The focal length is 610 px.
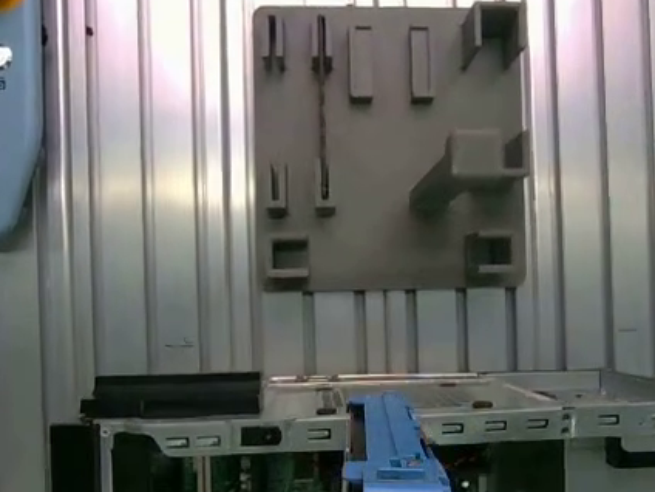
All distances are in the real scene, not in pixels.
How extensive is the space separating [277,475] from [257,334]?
0.349ft

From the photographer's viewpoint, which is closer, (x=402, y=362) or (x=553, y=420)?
(x=553, y=420)

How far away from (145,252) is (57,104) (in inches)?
5.13

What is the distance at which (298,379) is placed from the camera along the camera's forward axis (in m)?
0.452

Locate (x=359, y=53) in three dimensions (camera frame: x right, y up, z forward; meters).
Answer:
(0.024, 0.145, 0.478)

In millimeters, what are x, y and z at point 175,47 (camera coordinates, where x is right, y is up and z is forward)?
(-116, 151, 490)

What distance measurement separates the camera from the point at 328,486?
0.443m

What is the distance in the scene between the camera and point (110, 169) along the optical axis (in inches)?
18.89

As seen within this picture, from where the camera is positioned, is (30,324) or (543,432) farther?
(30,324)

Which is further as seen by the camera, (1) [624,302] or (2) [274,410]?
(1) [624,302]

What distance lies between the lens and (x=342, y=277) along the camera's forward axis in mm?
468

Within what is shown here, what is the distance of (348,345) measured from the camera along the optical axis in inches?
18.43

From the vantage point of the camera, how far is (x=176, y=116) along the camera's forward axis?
0.485 m

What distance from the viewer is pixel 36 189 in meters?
0.477

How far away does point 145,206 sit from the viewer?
18.95 inches

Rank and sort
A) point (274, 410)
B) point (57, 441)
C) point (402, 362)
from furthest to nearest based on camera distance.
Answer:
point (402, 362) > point (274, 410) > point (57, 441)

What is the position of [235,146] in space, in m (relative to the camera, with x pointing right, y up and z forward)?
(-0.070, 0.075, 0.483)

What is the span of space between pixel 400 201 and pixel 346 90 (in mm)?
94

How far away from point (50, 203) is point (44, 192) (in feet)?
0.038

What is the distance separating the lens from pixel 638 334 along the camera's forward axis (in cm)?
47.4

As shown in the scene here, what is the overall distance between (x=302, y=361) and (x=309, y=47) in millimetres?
239

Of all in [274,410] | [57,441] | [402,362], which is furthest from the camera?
[402,362]

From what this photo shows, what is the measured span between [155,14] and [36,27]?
3.41 inches
